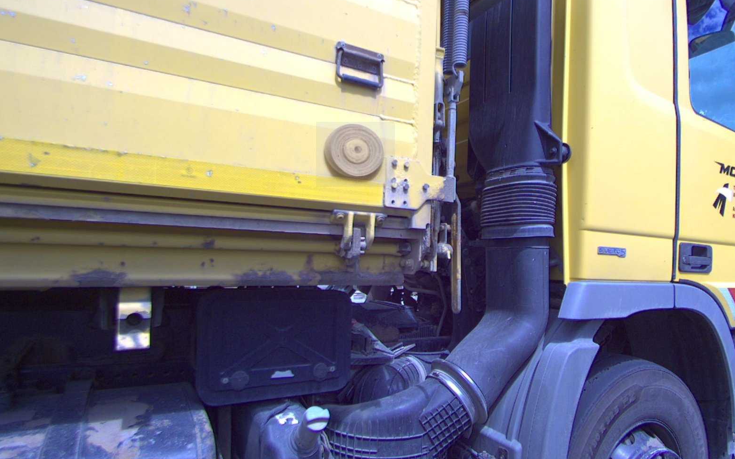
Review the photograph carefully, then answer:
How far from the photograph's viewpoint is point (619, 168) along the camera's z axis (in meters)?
1.70

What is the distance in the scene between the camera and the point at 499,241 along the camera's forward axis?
1.64m

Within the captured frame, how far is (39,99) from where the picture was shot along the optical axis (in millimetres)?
1148

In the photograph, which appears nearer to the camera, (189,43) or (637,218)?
(189,43)

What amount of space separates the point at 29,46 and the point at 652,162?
187 centimetres

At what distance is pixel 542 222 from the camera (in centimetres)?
158

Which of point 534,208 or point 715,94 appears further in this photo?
point 715,94

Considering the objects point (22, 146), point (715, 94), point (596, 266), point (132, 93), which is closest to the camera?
point (22, 146)

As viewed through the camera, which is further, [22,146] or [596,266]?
[596,266]

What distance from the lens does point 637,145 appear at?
1.53 metres

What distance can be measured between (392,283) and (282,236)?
176 centimetres

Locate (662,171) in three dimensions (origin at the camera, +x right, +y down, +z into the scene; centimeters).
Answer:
(112, -21, 169)

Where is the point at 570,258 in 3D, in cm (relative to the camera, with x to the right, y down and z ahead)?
(66, 9, 145)

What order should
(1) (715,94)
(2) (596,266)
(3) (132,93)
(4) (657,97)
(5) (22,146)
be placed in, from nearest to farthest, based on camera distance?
1. (5) (22,146)
2. (3) (132,93)
3. (2) (596,266)
4. (4) (657,97)
5. (1) (715,94)

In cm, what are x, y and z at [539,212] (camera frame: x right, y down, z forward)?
(60, -6, 159)

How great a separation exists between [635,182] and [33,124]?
1.89 meters

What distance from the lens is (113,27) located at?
1234 mm

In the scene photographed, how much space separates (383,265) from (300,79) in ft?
6.48

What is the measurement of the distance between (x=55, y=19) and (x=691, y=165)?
2.21 meters

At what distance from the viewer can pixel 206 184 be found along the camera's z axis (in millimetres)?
1349

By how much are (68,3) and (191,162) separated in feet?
1.41

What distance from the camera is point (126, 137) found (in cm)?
125

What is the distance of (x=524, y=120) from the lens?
1.63 metres
